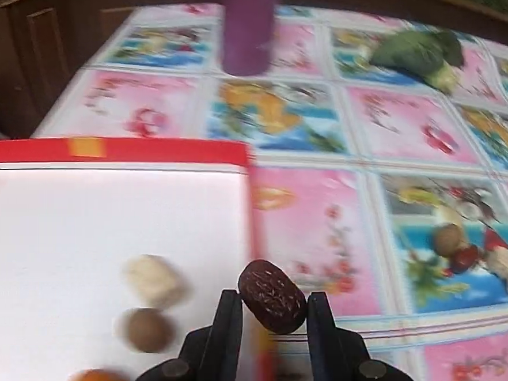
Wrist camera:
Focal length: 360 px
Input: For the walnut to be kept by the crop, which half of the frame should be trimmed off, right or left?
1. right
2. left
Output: 1
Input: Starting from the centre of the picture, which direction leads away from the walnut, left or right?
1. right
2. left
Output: 1
